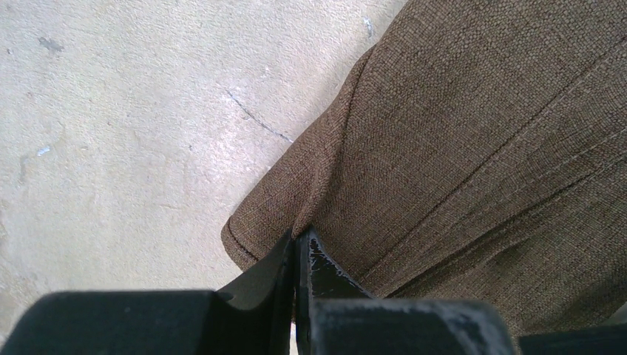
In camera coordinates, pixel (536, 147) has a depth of twelve centimetres.
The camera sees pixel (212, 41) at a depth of thirteen centimetres.
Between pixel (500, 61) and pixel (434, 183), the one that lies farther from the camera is pixel (434, 183).
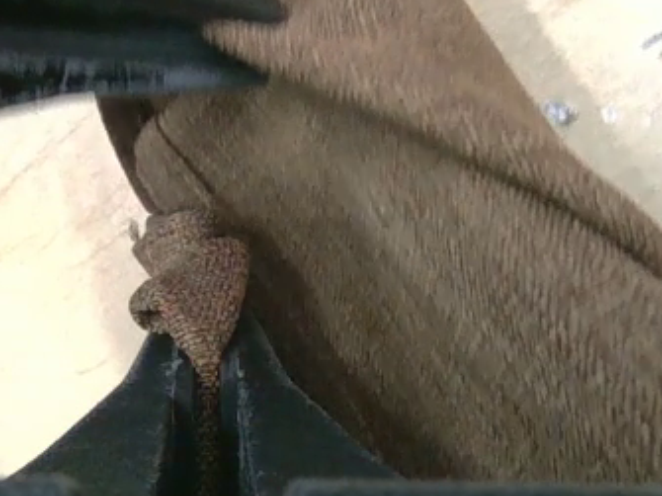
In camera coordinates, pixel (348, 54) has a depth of twelve centimetres.
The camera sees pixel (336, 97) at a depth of twelve centimetres.
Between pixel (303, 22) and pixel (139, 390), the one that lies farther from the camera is pixel (303, 22).
